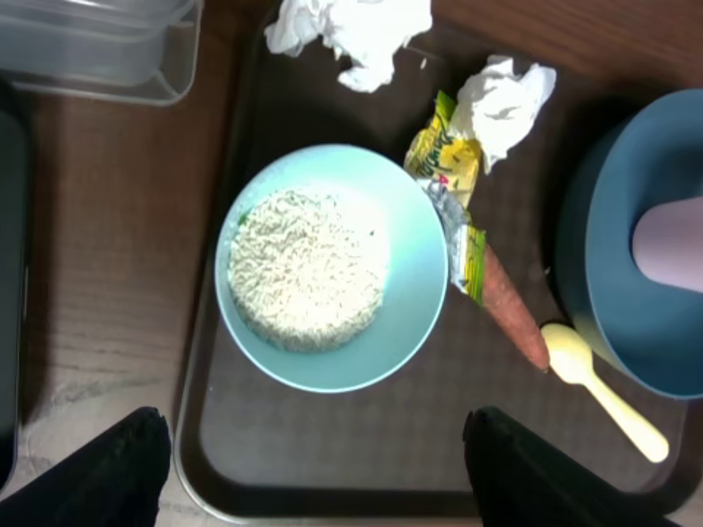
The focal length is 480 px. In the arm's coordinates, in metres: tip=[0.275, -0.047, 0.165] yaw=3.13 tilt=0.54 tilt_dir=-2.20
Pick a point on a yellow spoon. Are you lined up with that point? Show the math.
Yellow spoon: at (568, 350)
Spot straight below the gripper: (206, 320)
Error right in the image ≈ 0.238 m
Error up in the image ≈ -0.027 m
Image right, in the arm's axes = (cos(yaw), sin(yaw)) = (cos(3.13), sin(3.13)) = (-1.000, 0.012)
Image up, in the arm's axes = (-sin(yaw), cos(yaw)) = (-0.012, -1.000)
Move = error right × image right + error up × image up = 0.238 × (-1.000, 0.012) + (-0.027) × (-0.012, -1.000) = (-0.238, 0.030) m
New position = tip + move = (0.275, -0.047) + (-0.238, 0.030) = (0.037, -0.017) m
Distance to move = √((-0.238)² + 0.030²) = 0.240 m
Lined up (within 0.02 m)? 0.240 ≥ 0.02, so no
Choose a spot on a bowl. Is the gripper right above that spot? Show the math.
Bowl: at (341, 169)
Spot straight below the gripper: (206, 320)
Error right in the image ≈ 0.063 m
Error up in the image ≈ 0.080 m
Image right, in the arm's axes = (cos(yaw), sin(yaw)) = (cos(3.13), sin(3.13)) = (-1.000, 0.012)
Image up, in the arm's axes = (-sin(yaw), cos(yaw)) = (-0.012, -1.000)
Move = error right × image right + error up × image up = 0.063 × (-1.000, 0.012) + 0.080 × (-0.012, -1.000) = (-0.064, -0.079) m
New position = tip + move = (0.275, -0.047) + (-0.064, -0.079) = (0.211, -0.126) m
Distance to move = √((-0.064)² + (-0.079)²) = 0.102 m
Lined up (within 0.02 m)? 0.102 ≥ 0.02, so no
